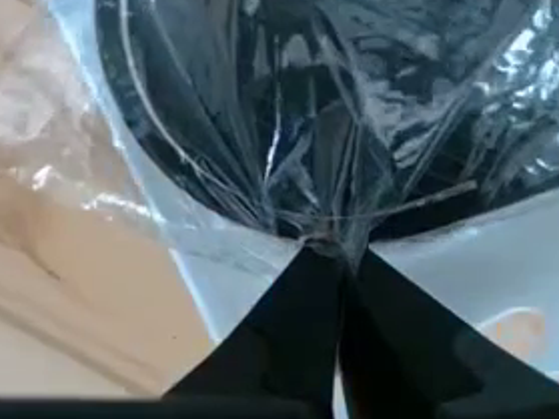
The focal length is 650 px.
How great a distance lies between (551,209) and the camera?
0.916 feet

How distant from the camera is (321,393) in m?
0.062

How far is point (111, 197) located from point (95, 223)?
0.45 inches

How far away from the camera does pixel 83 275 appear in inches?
9.49

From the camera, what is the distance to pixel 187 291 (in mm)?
252

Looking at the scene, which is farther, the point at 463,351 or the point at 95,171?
the point at 95,171

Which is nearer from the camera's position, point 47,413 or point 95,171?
point 47,413

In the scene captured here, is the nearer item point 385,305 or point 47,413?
point 47,413

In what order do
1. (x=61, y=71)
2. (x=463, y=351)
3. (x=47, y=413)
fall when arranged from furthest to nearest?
(x=61, y=71)
(x=463, y=351)
(x=47, y=413)

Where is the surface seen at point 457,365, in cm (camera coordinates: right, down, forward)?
(1.8, 1.5, 6.6)

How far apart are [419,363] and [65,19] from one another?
187 millimetres

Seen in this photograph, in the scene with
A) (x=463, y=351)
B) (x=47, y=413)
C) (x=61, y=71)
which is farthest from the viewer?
(x=61, y=71)

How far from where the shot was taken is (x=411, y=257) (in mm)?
272

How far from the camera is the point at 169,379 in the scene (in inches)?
10.24

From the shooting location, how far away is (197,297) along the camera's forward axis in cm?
25.3

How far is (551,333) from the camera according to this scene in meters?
0.292

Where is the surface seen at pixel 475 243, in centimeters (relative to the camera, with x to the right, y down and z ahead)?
(8.3, 1.4, 27.6)

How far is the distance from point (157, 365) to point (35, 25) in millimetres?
134

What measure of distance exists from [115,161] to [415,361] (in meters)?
0.183

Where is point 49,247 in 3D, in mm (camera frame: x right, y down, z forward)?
(-83, 13, 236)

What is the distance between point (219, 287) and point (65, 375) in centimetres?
6.7

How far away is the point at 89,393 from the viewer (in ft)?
0.833

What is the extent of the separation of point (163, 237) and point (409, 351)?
0.184 meters
